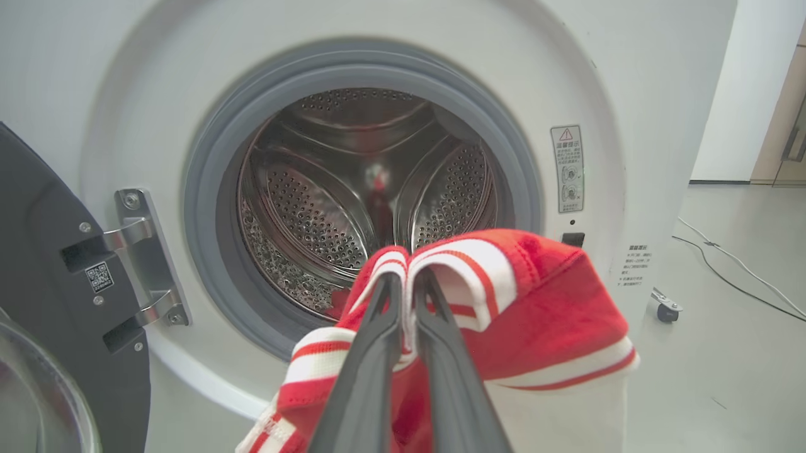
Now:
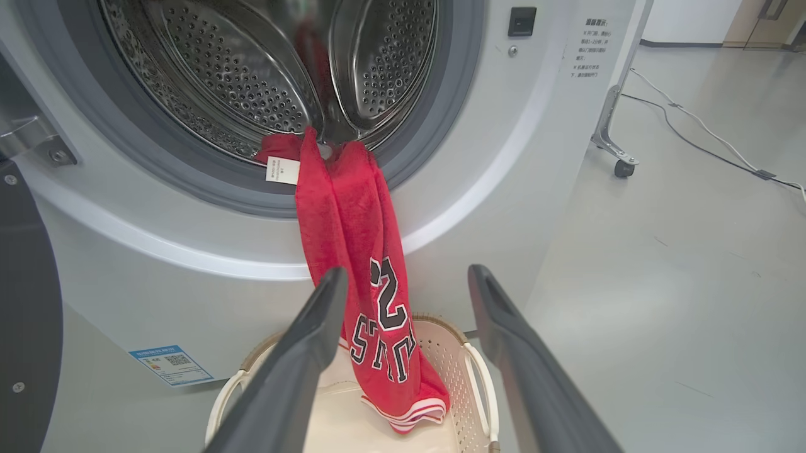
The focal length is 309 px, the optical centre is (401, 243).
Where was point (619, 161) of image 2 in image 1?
[662, 305]
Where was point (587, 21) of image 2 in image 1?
[630, 247]
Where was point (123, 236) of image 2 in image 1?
[207, 386]
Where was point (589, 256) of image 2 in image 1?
[643, 416]
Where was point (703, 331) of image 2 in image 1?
out of view
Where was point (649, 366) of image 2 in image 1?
out of view
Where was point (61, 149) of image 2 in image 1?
[179, 313]
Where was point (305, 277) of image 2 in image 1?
hidden
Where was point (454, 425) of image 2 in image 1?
out of view
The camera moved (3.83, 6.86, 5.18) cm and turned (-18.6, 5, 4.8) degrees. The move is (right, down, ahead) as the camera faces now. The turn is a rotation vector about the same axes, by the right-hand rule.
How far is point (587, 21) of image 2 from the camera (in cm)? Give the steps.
Match in image 1: (630, 247)
Lens distortion: too large to triangulate
Estimated depth ≈ 23.3 cm
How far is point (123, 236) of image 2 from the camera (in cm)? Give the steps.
Match in image 1: (207, 386)
Lens distortion: too large to triangulate
Estimated depth ≈ 28.3 cm
